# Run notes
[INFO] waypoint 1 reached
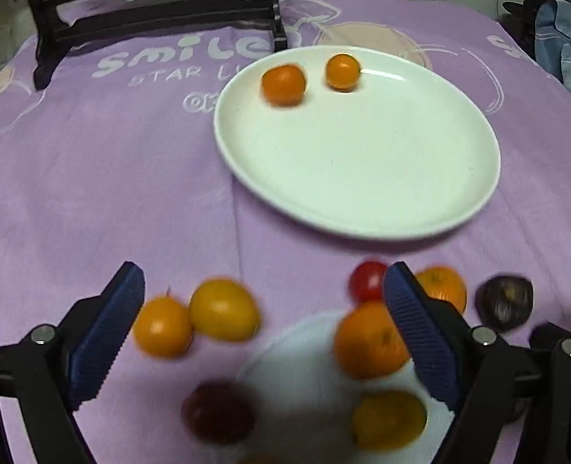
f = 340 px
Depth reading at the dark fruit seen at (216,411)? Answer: Approximately 14.7 cm.
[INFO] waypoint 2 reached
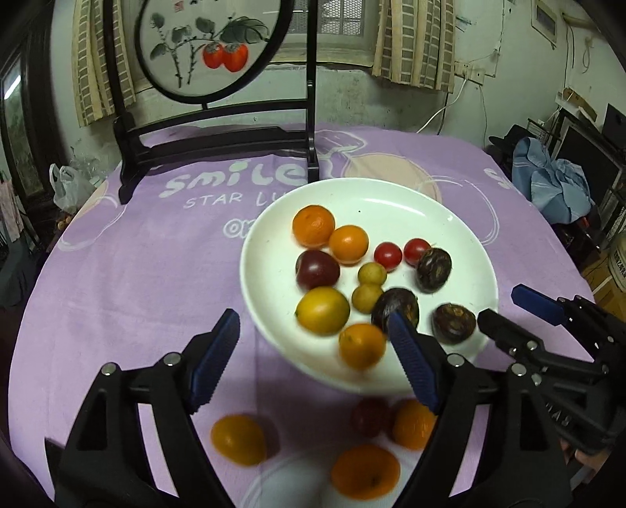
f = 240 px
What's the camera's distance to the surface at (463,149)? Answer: Approximately 43.6 cm.
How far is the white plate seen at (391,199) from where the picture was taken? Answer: Approximately 29.4 cm.
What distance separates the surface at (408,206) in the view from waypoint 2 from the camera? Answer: Approximately 28.7 cm.
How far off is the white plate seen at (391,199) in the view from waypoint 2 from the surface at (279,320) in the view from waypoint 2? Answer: Approximately 20.7 cm.
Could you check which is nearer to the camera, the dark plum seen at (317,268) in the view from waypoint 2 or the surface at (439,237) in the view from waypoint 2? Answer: The dark plum seen at (317,268) in the view from waypoint 2.
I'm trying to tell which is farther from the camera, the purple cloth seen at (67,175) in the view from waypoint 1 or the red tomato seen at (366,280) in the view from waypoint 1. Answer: The purple cloth.
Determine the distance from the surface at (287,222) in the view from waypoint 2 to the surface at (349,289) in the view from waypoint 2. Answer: Approximately 9.9 cm.
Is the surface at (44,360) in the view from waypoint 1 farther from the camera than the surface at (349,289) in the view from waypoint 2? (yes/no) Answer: No.
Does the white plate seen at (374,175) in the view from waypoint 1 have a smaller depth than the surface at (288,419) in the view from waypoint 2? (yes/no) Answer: No.
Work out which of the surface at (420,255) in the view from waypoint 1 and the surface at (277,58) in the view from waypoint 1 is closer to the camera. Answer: The surface at (420,255) in the view from waypoint 1.
